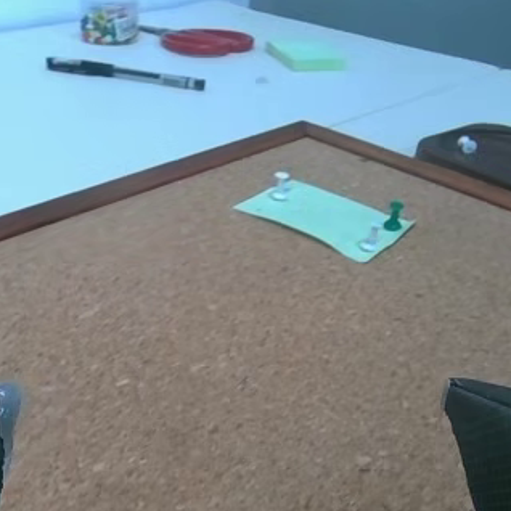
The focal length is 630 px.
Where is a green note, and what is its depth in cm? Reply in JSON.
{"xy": [327, 216], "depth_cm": 30.3}
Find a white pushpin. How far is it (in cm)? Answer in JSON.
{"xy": [280, 192], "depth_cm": 32.4}
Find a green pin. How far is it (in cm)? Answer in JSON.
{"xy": [394, 224], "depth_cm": 29.3}
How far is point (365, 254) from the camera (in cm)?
27.4
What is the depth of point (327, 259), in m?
0.271
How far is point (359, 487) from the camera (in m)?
0.172
